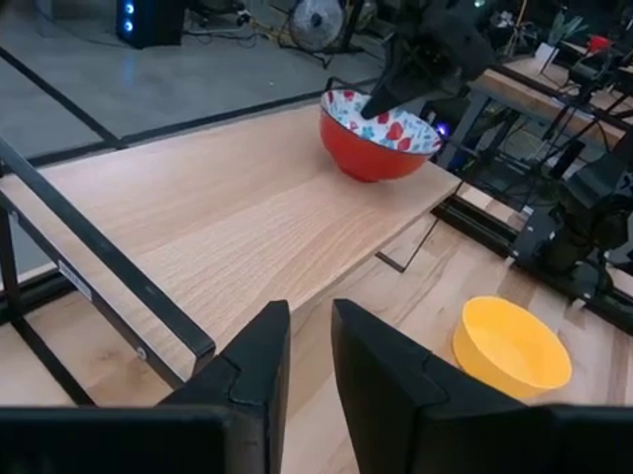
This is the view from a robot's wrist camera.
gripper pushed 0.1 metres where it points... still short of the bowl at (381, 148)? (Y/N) Y
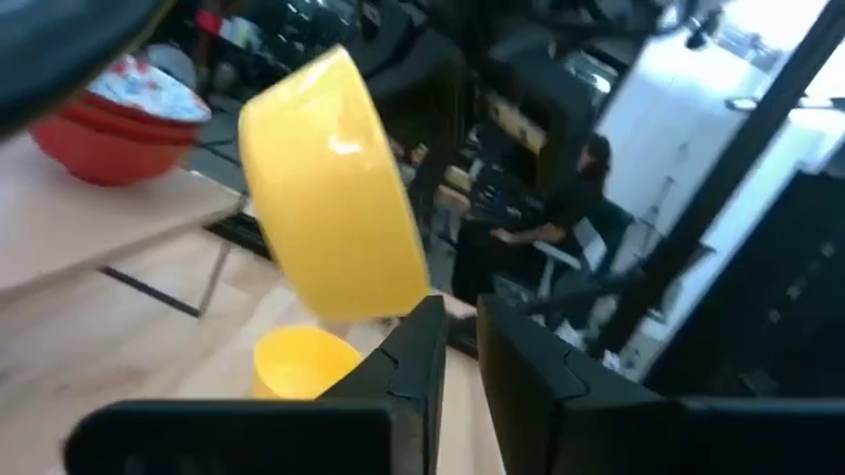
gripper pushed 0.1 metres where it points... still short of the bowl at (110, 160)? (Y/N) Y
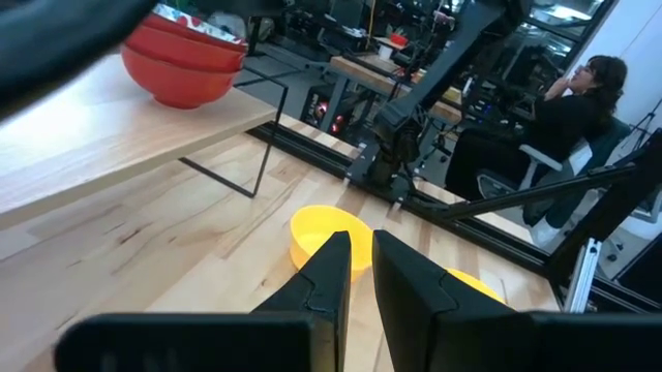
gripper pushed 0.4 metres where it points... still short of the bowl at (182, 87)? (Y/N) N
